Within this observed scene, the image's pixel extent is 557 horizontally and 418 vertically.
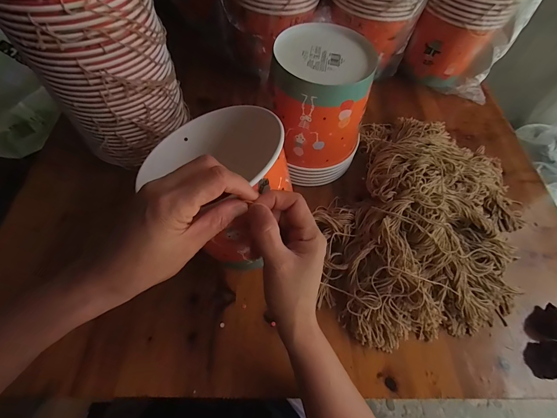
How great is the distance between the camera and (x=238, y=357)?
1.117ft

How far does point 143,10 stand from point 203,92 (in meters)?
0.23

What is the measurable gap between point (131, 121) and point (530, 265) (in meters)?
0.63

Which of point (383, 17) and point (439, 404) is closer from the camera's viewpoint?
point (383, 17)

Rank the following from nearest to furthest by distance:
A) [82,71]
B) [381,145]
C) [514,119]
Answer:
[82,71] → [381,145] → [514,119]

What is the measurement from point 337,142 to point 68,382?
43.1cm

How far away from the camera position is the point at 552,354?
1.111 ft

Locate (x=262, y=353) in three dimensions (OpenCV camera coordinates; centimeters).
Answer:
(-1.9, 17.3, 34.2)

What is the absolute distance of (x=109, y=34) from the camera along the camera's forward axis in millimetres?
297

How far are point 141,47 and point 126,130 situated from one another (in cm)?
11.4

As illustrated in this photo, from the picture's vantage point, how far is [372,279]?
0.35 meters

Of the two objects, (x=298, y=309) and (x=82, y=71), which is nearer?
(x=298, y=309)

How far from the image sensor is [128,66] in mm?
334

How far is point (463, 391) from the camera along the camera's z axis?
33.1 cm

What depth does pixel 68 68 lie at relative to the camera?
31.3 cm

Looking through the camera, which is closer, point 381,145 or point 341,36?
point 341,36

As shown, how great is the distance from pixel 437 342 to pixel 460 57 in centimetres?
51.7

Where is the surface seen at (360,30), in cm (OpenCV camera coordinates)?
(14.3, -31.3, 50.0)

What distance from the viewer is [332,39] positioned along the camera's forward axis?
1.204 feet

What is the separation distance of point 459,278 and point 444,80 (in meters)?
0.43

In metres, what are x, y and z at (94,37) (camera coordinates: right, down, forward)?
(-0.188, -0.175, 0.291)

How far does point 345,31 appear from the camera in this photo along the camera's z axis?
0.36 metres

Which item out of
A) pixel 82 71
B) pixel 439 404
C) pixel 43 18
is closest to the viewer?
pixel 43 18
